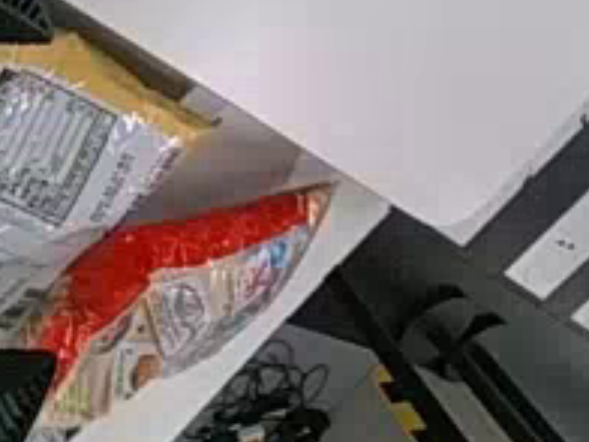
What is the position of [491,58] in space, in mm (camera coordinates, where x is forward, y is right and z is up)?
(377, 114, 95)

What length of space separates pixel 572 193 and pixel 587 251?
432mm

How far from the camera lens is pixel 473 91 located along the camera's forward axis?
0.389 m

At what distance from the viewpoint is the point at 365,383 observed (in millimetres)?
2257

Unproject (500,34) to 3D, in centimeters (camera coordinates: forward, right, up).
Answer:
(36.7, 11.6, 10.6)

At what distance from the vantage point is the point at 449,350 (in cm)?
215.3

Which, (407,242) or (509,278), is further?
(509,278)

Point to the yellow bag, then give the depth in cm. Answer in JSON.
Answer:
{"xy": [100, 91], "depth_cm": 28.9}

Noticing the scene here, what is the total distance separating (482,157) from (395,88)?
0.111 m

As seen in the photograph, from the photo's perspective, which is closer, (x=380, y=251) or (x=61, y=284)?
(x=61, y=284)

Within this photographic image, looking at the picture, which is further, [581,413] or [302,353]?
[581,413]

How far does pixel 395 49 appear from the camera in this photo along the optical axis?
339 mm

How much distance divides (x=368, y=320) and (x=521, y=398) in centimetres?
117.5

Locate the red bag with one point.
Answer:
(190,272)

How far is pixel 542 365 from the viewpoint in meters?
3.030

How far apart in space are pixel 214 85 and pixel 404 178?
15.9 centimetres

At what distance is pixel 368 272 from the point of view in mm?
1879

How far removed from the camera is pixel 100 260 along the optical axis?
0.335 metres

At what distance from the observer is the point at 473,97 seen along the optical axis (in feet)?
1.291
